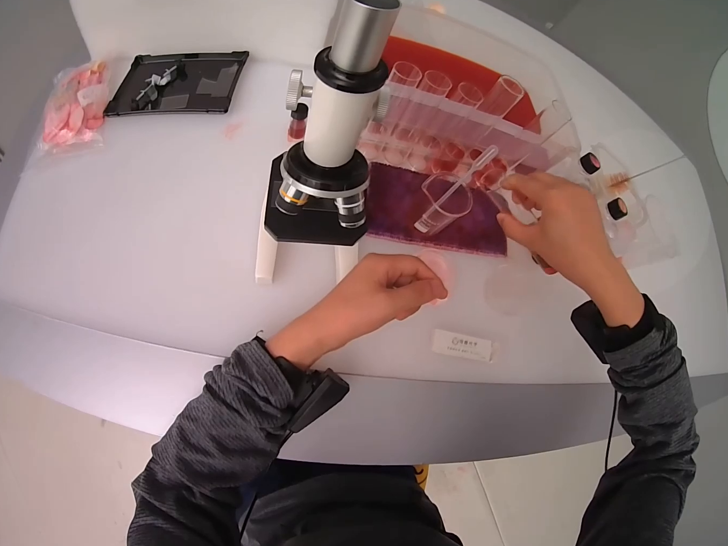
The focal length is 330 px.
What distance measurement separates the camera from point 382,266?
28.5cm

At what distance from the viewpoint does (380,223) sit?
1.293 ft

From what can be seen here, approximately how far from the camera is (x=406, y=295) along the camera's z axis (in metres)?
0.273

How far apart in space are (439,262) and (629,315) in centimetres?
23.5

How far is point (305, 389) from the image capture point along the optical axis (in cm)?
28.3

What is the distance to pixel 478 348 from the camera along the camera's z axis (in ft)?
1.227

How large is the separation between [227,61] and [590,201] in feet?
1.675

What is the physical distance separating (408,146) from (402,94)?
0.314 ft

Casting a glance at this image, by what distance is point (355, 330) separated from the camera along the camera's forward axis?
269 millimetres

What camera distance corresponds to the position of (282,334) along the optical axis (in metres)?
0.272

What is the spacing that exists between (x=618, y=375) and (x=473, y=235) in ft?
0.842

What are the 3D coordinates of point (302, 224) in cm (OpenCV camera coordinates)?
(-5.0, -4.0, 26.6)

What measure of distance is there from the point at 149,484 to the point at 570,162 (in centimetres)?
62.4

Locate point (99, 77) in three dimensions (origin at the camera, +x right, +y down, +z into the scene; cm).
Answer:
(-41.2, -31.9, 32.4)

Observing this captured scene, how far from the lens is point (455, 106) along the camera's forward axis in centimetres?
32.6

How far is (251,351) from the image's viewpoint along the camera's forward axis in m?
0.261

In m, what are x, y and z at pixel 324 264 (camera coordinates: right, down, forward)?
(-0.043, -0.010, 0.368)
